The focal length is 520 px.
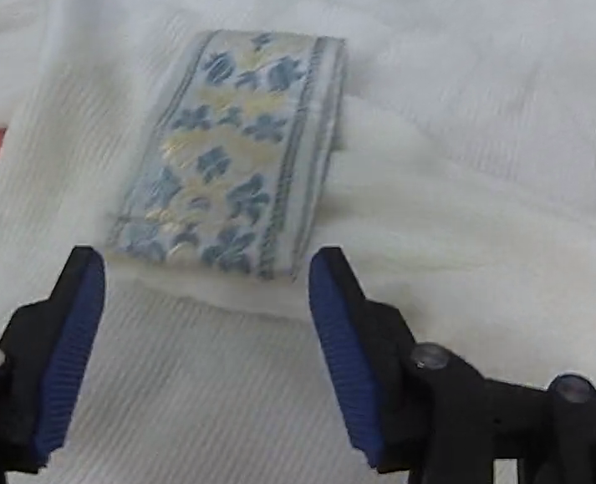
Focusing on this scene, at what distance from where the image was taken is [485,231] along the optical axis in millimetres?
148

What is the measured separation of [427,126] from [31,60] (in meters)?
0.17

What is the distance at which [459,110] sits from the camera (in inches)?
6.69

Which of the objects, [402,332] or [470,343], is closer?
[402,332]

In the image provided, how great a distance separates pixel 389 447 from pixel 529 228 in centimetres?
9.8

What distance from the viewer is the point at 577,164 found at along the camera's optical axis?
6.23 inches

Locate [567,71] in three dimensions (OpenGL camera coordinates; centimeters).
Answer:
(10.8, 5.9, -17.4)

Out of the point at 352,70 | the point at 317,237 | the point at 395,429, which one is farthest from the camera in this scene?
the point at 352,70

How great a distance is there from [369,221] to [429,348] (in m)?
0.07

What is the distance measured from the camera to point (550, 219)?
148 millimetres

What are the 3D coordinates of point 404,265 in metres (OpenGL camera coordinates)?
(0.031, -0.007, -0.148)

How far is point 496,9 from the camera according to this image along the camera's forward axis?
0.587 feet

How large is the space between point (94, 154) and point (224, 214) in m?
0.06

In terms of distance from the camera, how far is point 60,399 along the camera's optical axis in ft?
0.25

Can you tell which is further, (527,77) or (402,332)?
(527,77)

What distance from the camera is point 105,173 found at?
16.3cm

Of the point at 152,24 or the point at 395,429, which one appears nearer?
the point at 395,429

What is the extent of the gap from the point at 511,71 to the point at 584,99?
1.27 inches

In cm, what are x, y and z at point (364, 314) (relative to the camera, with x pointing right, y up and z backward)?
(1.3, -1.4, -9.7)

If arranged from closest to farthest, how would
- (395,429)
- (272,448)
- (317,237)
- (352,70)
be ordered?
(395,429) < (272,448) < (317,237) < (352,70)

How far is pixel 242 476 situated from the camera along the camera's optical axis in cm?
12.5

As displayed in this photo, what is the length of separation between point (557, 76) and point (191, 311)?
0.16 meters

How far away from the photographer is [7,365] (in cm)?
7.2
